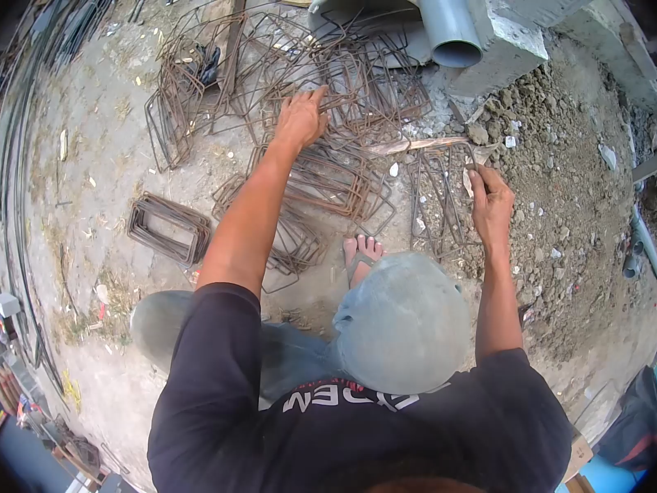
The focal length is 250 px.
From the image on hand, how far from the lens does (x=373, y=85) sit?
1.767 ft

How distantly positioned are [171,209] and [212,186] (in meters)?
0.13

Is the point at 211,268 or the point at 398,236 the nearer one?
the point at 211,268

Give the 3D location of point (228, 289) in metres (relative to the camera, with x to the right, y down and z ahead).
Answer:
(-0.106, 0.045, 0.251)

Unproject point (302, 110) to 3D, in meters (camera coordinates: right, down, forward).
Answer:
(-0.048, -0.250, 0.418)

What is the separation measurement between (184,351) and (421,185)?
0.59m

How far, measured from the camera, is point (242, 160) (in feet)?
1.95

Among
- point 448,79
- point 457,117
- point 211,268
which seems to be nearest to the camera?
point 211,268

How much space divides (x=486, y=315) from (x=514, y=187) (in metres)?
0.42

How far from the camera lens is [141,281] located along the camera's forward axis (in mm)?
649

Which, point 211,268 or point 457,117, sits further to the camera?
point 457,117

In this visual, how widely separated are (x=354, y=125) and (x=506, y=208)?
39.0 centimetres

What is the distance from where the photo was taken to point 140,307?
0.29 metres

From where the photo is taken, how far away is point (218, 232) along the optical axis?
299 millimetres

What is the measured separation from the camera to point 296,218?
0.62m

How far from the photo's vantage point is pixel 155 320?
289 millimetres

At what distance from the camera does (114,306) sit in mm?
680

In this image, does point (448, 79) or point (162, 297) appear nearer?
point (162, 297)

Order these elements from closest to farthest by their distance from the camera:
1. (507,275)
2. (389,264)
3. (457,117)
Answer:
(389,264) < (507,275) < (457,117)

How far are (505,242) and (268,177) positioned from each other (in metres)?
0.39

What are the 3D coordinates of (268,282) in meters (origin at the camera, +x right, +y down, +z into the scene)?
(-0.157, 0.095, 0.646)

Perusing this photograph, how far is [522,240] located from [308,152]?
0.64 m

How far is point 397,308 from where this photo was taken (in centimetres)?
18.3
